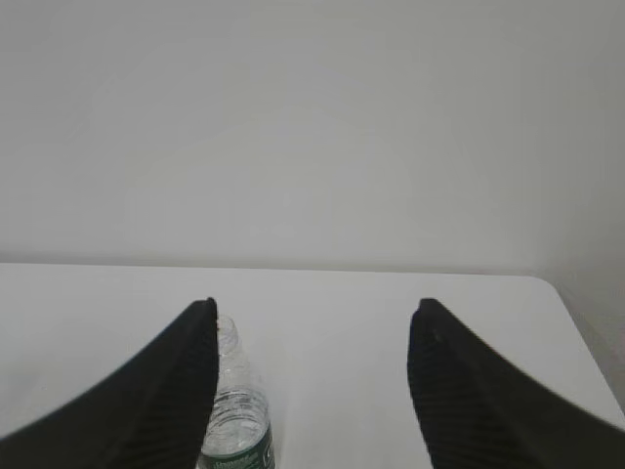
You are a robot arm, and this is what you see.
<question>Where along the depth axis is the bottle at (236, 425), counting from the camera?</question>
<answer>~34.4 cm</answer>
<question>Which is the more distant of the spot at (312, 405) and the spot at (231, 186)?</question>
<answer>the spot at (231, 186)</answer>
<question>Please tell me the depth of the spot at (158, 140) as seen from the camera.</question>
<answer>~58.7 cm</answer>
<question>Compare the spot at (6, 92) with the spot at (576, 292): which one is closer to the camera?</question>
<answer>the spot at (6, 92)</answer>
